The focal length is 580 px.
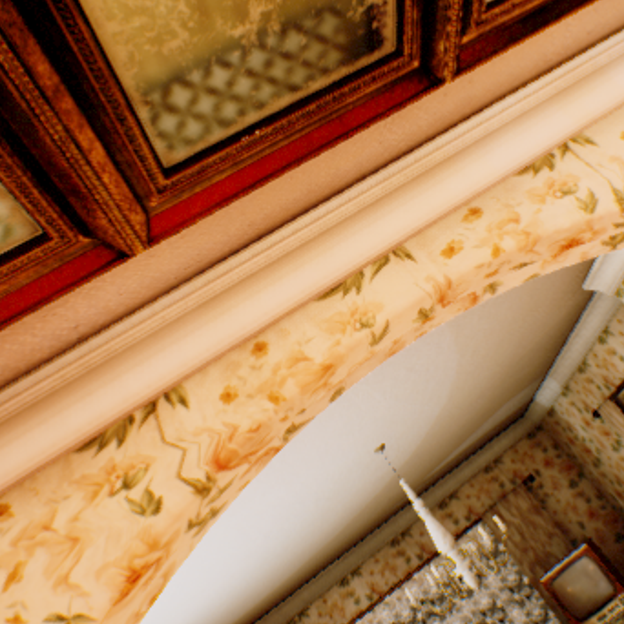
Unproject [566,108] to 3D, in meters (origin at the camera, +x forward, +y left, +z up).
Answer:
(2.01, -0.93, 0.75)

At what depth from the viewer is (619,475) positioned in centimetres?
713

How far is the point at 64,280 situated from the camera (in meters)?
1.47

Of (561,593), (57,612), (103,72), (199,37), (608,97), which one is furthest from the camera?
(561,593)

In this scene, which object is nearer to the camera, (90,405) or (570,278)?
(90,405)

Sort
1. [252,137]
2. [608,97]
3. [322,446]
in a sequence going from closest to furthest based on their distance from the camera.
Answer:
[252,137], [608,97], [322,446]

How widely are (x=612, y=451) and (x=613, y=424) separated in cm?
87

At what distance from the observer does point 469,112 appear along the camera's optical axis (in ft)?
6.42

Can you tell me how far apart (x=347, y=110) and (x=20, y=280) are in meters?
0.93

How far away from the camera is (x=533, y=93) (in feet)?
6.50

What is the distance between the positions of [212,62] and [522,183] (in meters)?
1.19

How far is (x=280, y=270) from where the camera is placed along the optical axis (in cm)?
184

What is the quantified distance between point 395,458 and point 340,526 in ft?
4.51

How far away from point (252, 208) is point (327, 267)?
30 cm

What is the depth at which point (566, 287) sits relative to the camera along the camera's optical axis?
14.9ft

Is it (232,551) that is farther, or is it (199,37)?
(232,551)

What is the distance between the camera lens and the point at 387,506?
291 inches

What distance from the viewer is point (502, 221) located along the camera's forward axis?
189 cm

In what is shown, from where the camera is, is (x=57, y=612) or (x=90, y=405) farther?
(x=90, y=405)

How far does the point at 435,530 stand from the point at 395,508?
3.47 metres

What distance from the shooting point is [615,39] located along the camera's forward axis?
204cm

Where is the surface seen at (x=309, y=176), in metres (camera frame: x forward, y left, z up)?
(1.75, 0.00, 0.42)

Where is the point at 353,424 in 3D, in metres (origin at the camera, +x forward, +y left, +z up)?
(3.97, -0.29, -0.72)
